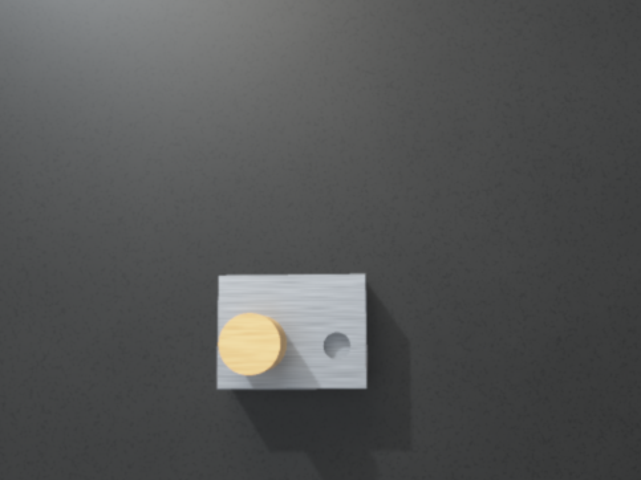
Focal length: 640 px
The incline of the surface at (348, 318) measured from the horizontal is 0 deg.
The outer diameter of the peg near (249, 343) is 3 centimetres.
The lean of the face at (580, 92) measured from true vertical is 90 deg.
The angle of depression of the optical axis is 81 deg.
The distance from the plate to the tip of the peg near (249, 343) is 3 centimetres.
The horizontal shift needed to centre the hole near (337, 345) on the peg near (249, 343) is 4 centimetres.
